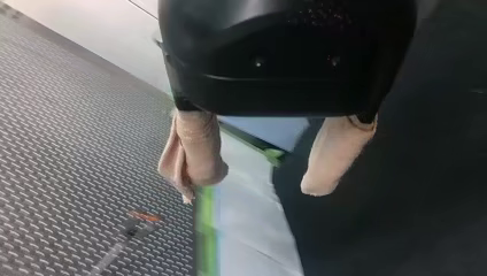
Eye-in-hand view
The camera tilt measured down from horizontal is 24°.
